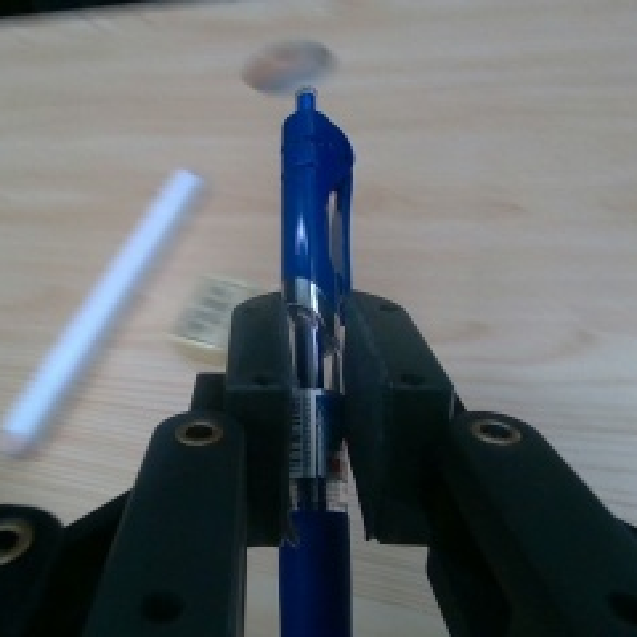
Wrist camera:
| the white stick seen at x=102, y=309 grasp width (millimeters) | 17 |
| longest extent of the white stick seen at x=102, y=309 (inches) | 5.6 |
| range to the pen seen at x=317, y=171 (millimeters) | 107 |
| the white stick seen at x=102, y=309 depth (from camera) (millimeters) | 234 |
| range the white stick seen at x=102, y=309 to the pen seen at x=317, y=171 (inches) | 5.9 |
